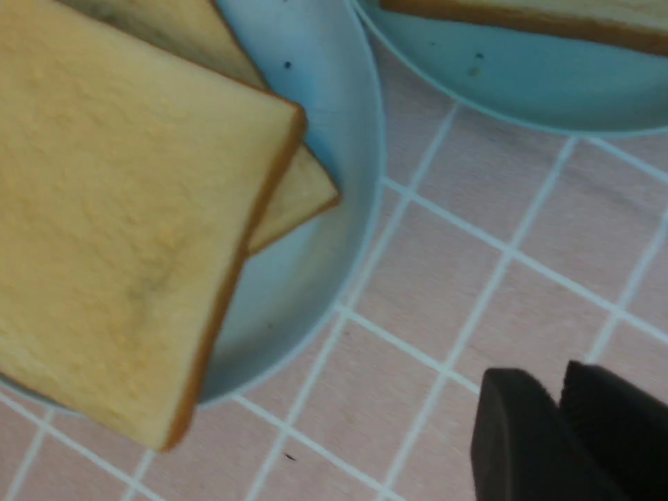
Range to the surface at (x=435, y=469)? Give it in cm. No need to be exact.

Its depth is about 23 cm.

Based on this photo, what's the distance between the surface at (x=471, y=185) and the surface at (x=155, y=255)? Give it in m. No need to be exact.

I get 0.12 m.

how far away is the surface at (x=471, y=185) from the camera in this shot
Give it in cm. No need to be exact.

It's 24 cm away.

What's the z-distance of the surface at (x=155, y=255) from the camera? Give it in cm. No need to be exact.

The surface at (x=155, y=255) sits about 21 cm away.

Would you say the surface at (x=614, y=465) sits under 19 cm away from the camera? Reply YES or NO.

YES

